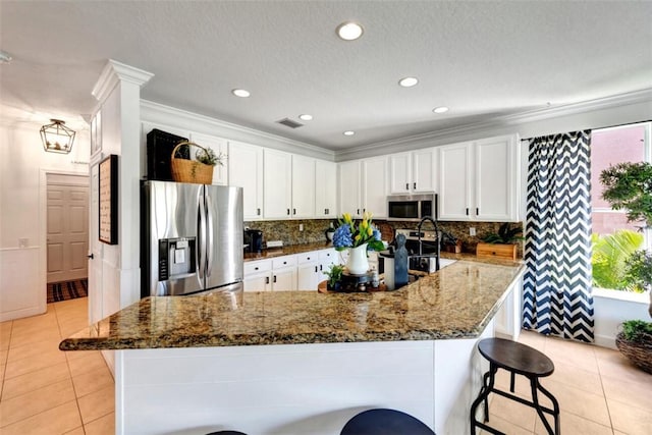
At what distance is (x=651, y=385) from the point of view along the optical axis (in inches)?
92.2

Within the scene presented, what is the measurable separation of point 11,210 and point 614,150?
7.25 metres

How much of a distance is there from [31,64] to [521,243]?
5.05m

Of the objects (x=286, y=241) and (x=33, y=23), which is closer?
(x=33, y=23)

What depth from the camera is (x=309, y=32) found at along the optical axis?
1.78 m

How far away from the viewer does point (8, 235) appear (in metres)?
3.63

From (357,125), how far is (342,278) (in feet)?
7.89

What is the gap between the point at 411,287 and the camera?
165cm

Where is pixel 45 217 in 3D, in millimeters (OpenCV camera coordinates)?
(-3965, 0, 3932)

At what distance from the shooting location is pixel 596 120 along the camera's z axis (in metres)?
2.95

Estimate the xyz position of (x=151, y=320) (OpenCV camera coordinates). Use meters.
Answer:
(-0.68, 0.40, 1.09)

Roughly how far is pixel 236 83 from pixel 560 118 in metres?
3.51

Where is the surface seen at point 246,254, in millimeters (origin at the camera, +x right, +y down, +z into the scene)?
(-1058, 485, 3682)

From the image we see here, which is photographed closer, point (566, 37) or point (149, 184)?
point (566, 37)

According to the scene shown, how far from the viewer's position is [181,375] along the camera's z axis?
1014 mm

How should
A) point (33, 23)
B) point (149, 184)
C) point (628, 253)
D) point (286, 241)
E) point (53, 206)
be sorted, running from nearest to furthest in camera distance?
point (33, 23), point (149, 184), point (628, 253), point (286, 241), point (53, 206)

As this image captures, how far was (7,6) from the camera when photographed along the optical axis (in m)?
1.55

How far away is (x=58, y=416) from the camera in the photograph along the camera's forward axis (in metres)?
2.01

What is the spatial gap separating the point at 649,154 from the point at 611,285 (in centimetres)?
142

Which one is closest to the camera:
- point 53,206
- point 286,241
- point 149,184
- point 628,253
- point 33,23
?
point 33,23

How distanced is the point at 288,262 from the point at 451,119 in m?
2.78

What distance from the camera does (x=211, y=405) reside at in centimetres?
103
